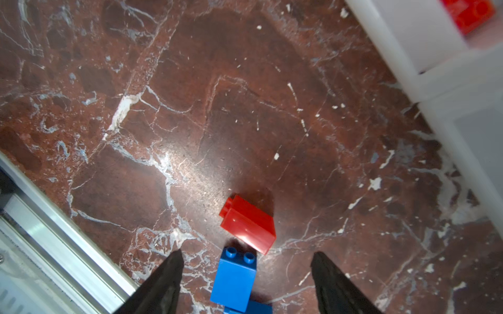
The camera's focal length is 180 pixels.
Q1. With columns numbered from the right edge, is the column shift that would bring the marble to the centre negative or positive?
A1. negative

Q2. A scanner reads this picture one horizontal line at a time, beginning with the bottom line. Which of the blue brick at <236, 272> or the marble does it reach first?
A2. the blue brick

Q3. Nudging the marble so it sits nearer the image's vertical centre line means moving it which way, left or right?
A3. right

